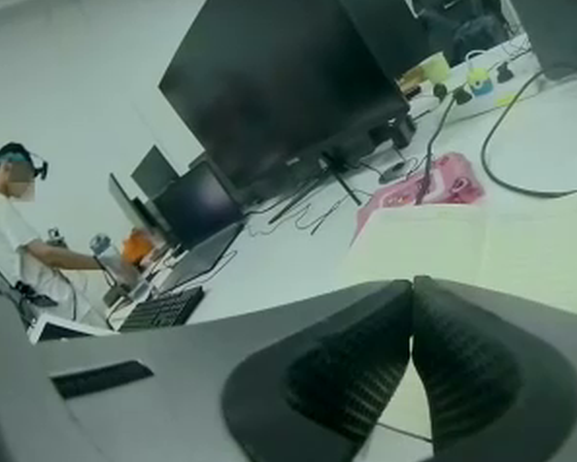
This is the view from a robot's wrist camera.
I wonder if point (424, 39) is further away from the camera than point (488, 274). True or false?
True

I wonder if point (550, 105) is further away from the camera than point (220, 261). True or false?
False

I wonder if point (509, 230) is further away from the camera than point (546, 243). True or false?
True

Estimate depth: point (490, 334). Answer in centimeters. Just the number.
6.5

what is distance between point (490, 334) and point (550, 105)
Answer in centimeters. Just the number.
45.5

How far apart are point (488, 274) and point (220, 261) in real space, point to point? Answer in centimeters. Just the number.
71.2

